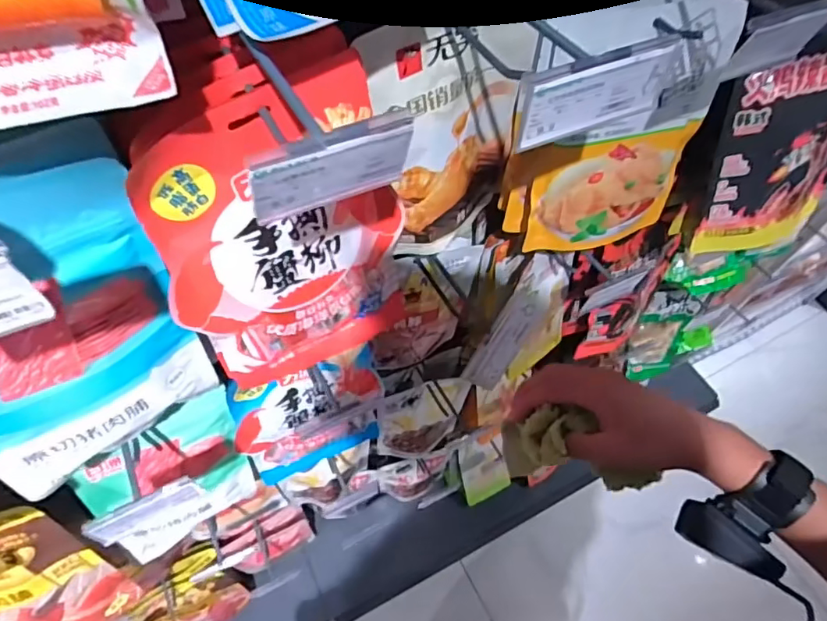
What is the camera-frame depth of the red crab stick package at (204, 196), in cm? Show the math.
Edge pixels: (217, 40), (308, 367)
True size across the view: about 26.6 cm
Size in the image = sqrt((308 - 217)^2 + (367 - 40)^2) = 339 px
Focal length: about 540 px
Depth = focal length * true size / size in the image = 540 * 26.6 / 339 = 42.4 cm
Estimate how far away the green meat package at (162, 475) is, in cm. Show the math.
Edge pixels: (82, 533), (234, 432)
True size across the view: about 20.6 cm
Size in the image = sqrt((234 - 82)^2 + (533 - 432)^2) = 182 px
Depth = focal length * true size / size in the image = 540 * 20.6 / 182 = 61.1 cm
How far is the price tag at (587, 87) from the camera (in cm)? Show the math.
Edge pixels: (519, 110), (679, 61)
True size across the view: about 9.5 cm
Size in the image = sqrt((679 - 519)^2 + (110 - 61)^2) = 167 px
Depth = focal length * true size / size in the image = 540 * 9.5 / 167 = 30.7 cm
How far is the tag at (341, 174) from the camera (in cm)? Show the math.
Edge pixels: (250, 191), (412, 140)
True size across the view: about 8.1 cm
Size in the image = sqrt((412 - 250)^2 + (191 - 140)^2) = 170 px
Depth = focal length * true size / size in the image = 540 * 8.1 / 170 = 25.7 cm
